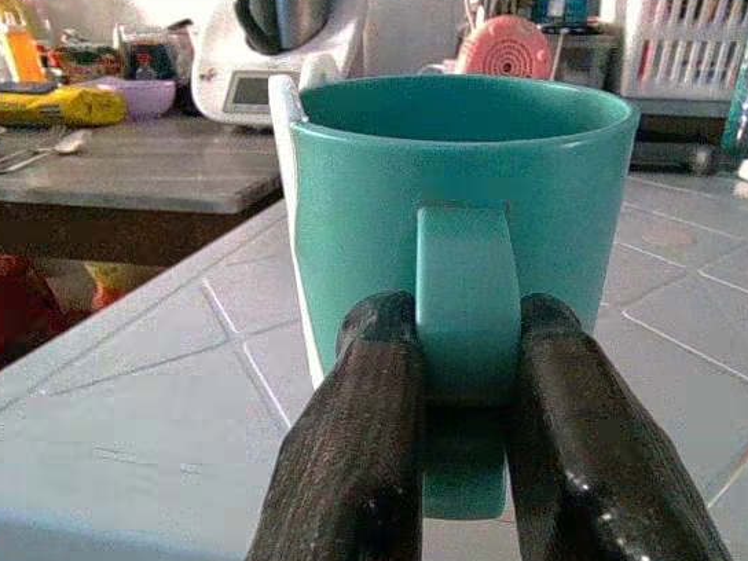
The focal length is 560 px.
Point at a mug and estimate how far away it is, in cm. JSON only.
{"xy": [457, 227], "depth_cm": 9.3}
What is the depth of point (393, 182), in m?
0.098
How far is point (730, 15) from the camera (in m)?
0.726
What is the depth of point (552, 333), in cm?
7.9
